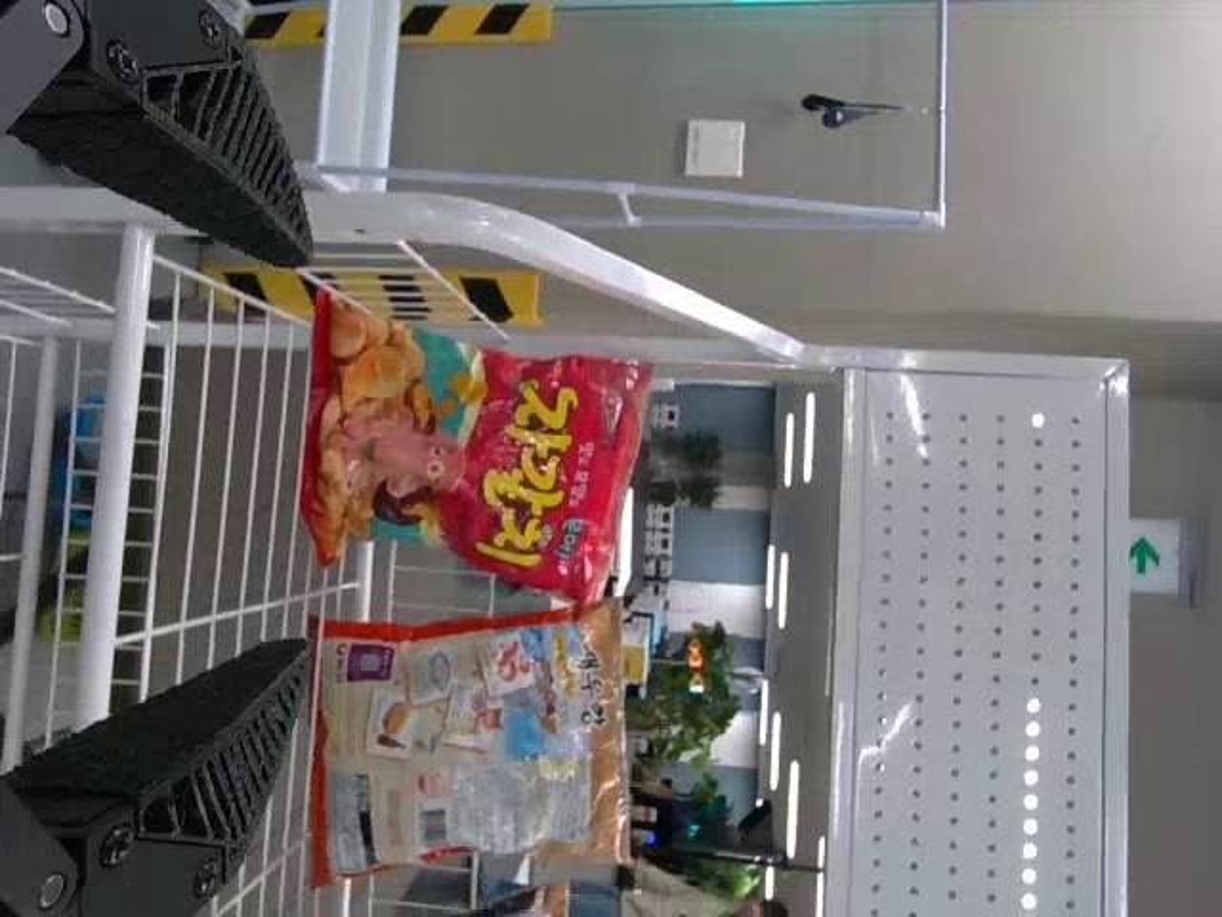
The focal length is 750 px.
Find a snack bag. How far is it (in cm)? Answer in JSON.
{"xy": [489, 453], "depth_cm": 46.8}
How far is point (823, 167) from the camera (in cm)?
153.3
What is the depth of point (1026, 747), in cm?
49.7
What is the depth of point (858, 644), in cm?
51.2
